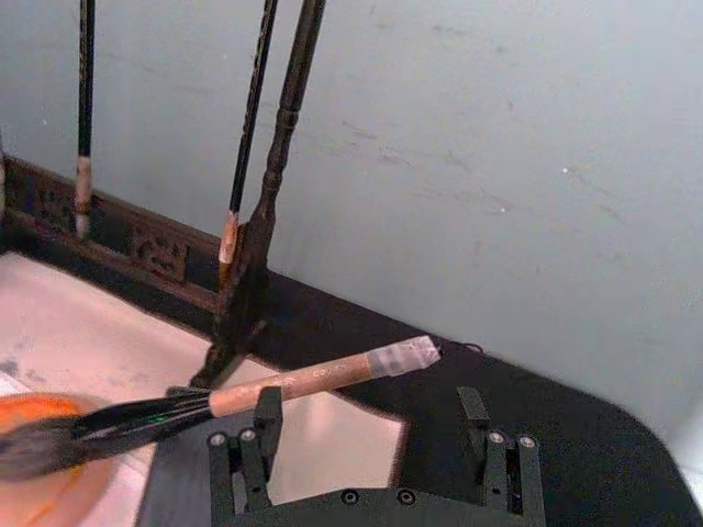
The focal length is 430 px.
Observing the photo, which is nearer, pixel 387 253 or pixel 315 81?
pixel 315 81

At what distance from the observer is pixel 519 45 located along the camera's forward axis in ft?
1.19

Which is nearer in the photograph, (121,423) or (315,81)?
(121,423)

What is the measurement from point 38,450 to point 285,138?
20.7cm

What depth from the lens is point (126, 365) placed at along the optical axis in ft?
1.05

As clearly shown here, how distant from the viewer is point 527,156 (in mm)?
392

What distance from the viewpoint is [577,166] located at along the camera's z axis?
383mm

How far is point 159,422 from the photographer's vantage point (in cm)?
21.1

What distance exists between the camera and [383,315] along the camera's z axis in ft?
1.59

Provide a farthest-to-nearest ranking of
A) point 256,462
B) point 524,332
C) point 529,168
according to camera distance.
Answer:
point 524,332 > point 529,168 > point 256,462

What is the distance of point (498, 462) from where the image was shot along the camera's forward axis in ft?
0.42

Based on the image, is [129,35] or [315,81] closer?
[315,81]

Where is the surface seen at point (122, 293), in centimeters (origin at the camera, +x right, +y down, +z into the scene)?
(-20.6, 2.7, 39.2)

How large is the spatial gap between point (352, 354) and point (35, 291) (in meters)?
0.28

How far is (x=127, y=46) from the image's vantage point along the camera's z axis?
46.8 centimetres

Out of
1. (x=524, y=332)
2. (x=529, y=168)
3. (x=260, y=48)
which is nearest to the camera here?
(x=260, y=48)

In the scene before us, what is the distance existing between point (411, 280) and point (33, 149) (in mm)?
511

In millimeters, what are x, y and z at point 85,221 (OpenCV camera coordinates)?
(-198, -32, 322)

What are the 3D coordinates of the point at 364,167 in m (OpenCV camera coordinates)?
(0.015, -0.098, 0.440)

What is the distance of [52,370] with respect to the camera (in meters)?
0.30

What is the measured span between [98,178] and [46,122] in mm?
91

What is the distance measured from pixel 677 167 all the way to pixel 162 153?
516 mm

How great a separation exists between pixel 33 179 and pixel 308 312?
10.33 inches
